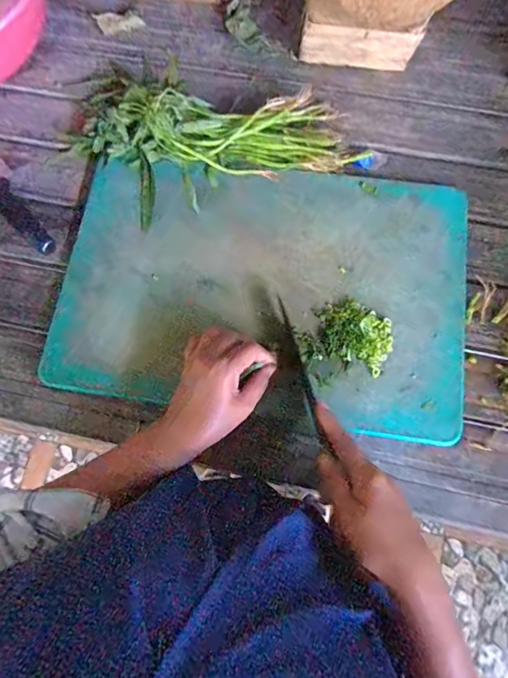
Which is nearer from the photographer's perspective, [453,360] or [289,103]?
[453,360]

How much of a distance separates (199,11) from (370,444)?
2.098 feet

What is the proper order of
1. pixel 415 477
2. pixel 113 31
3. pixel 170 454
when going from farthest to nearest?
1. pixel 113 31
2. pixel 415 477
3. pixel 170 454

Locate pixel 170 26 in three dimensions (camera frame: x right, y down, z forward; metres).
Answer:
(-0.119, -0.444, 0.606)

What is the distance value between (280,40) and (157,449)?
1.826 ft

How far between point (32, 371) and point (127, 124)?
0.308 meters

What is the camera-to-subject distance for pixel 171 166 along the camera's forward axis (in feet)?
1.669

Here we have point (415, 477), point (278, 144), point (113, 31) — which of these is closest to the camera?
point (415, 477)

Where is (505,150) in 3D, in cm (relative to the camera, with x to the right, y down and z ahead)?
(31.0, -23.3, 52.6)

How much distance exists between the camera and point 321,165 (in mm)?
510

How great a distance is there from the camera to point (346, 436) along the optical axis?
378 mm

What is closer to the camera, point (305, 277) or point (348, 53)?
point (305, 277)

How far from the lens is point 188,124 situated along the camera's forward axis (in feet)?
1.681

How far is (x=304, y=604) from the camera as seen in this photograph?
0.364 metres

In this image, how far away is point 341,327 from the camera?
0.454 metres

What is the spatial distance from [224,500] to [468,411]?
0.882 ft

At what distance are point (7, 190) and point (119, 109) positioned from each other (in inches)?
6.91

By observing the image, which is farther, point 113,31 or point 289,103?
point 113,31

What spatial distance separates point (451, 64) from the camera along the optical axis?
0.554m

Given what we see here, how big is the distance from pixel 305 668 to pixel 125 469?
220 mm

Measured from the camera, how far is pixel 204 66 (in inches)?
23.12

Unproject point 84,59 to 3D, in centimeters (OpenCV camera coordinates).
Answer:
(-23.5, -38.6, 58.9)

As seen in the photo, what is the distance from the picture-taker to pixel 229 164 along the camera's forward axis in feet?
1.700
